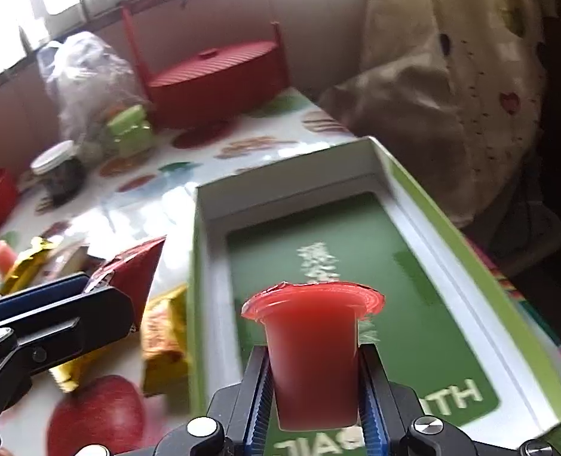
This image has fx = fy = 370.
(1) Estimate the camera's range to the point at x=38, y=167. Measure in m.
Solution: 0.427 m
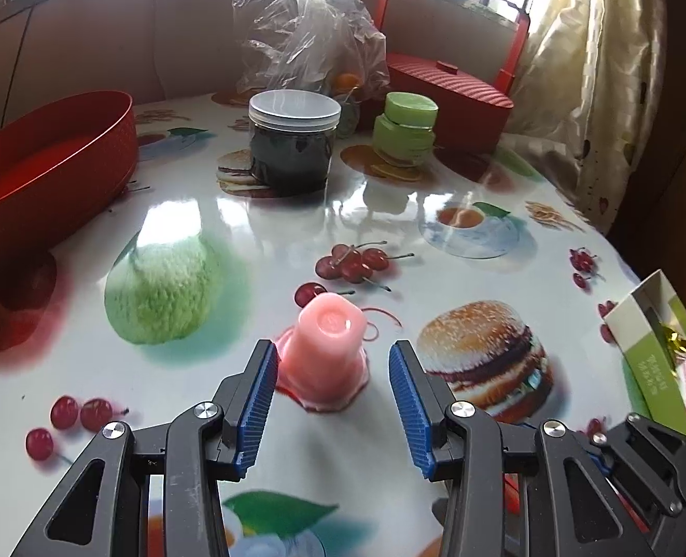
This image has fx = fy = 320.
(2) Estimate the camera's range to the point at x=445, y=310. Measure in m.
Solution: 0.187 m
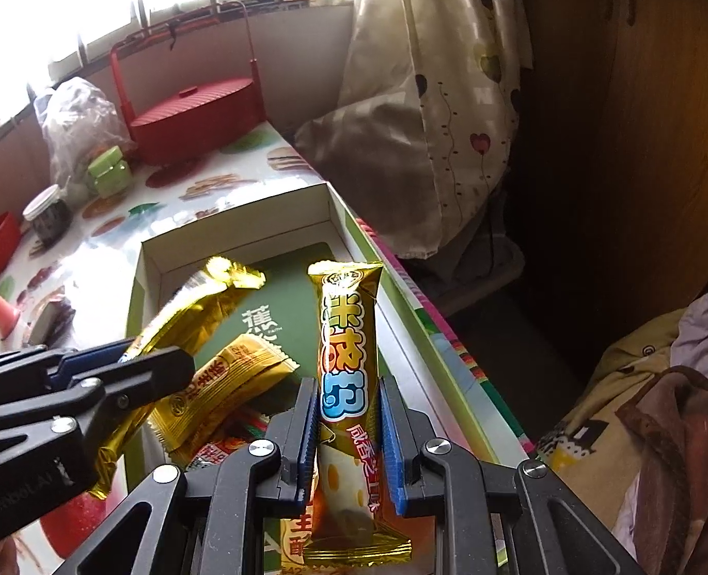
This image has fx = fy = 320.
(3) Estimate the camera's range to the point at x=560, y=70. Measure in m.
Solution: 0.467 m
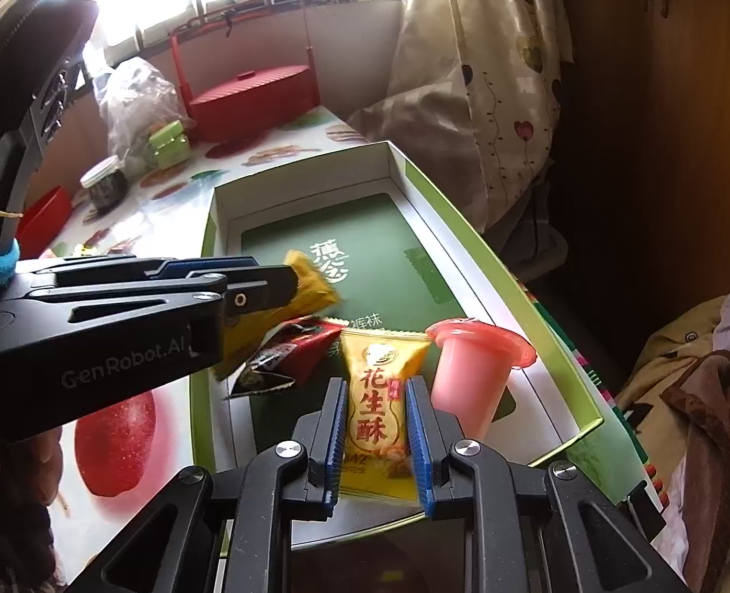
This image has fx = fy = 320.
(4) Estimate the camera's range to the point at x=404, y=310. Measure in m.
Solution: 0.174 m
